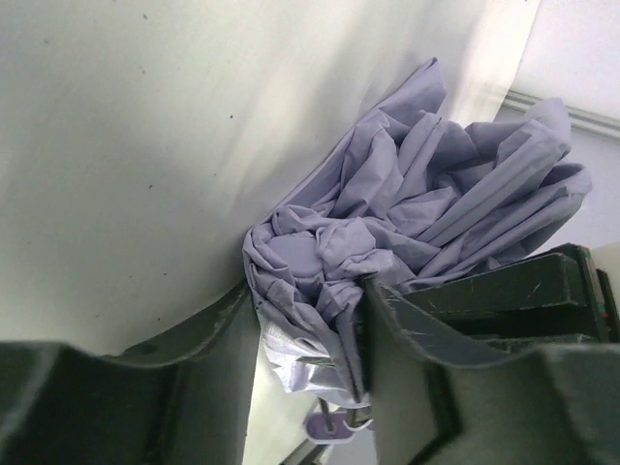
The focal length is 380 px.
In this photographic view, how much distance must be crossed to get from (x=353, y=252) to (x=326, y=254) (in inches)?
0.50

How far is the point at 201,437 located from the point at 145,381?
34 millimetres

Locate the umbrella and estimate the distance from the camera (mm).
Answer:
[426,194], 202 mm

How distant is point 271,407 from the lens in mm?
262

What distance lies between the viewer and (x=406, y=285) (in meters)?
0.189

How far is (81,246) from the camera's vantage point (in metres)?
0.079

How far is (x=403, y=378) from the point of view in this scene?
0.085 meters

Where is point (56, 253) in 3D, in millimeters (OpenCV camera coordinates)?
(-51, 5, 75)

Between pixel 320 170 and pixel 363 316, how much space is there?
0.062 meters

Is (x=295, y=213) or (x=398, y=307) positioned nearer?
(x=398, y=307)

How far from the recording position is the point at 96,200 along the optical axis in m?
0.077

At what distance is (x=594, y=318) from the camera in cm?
15.3

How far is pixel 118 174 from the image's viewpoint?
7.9cm

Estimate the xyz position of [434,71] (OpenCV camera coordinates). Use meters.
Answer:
(0.068, -0.089, 0.213)

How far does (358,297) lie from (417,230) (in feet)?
0.222

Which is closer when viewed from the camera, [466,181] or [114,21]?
[114,21]

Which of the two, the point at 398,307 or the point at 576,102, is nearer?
the point at 398,307

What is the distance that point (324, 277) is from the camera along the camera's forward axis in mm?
144
